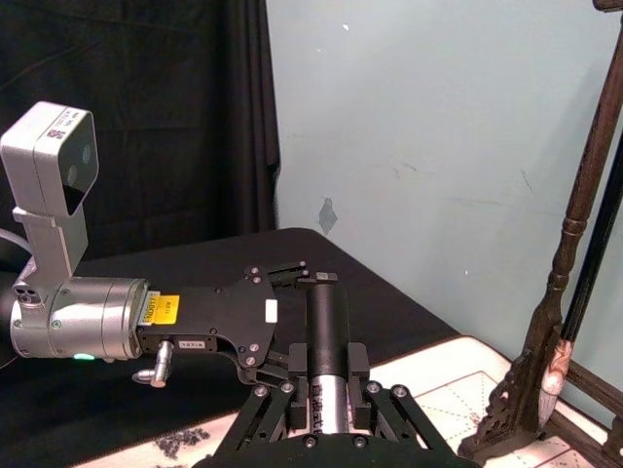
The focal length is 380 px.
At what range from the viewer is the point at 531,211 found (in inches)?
15.27

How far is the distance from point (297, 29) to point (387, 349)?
0.63 metres

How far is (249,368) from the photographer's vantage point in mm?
254

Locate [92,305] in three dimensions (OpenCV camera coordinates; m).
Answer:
(-0.144, 0.048, 0.255)

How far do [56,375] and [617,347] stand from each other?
1.770ft

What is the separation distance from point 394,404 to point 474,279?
367 mm

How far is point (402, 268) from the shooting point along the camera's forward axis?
1.923 feet

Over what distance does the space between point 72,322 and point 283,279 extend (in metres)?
0.15

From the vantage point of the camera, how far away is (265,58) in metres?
0.86

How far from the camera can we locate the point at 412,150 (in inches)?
20.76

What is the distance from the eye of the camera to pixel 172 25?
77.7 cm

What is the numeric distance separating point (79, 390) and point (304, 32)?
0.68m

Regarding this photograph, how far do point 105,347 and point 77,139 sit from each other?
0.478 ft

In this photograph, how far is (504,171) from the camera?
408 mm

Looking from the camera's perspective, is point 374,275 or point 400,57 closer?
point 400,57

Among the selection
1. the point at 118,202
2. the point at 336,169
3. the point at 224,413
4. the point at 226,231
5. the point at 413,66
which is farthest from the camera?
the point at 226,231

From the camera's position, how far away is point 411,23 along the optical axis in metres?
0.49

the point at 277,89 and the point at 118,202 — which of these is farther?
the point at 277,89

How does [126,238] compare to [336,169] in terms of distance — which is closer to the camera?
[336,169]

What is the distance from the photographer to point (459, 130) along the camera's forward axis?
0.45 m

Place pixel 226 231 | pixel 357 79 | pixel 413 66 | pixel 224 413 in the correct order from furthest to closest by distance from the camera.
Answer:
1. pixel 226 231
2. pixel 357 79
3. pixel 413 66
4. pixel 224 413

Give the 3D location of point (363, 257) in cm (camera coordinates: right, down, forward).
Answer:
(9.7, 4.2, 68.0)

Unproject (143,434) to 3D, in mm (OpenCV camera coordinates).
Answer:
(-145, 176, 334)
